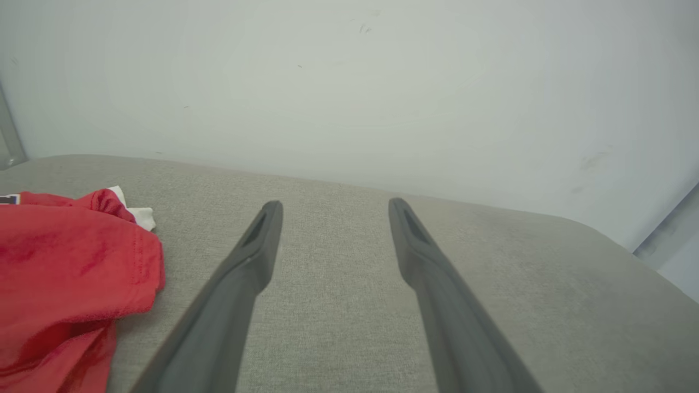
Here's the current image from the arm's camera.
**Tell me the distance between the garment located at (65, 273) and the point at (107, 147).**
19.3 inches

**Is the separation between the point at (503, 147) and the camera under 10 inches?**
No

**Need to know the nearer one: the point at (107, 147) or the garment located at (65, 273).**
The garment located at (65, 273)

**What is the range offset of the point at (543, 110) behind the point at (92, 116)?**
4.8 inches

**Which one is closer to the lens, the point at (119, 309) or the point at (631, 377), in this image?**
The point at (119, 309)

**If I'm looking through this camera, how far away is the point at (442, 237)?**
15.0 inches

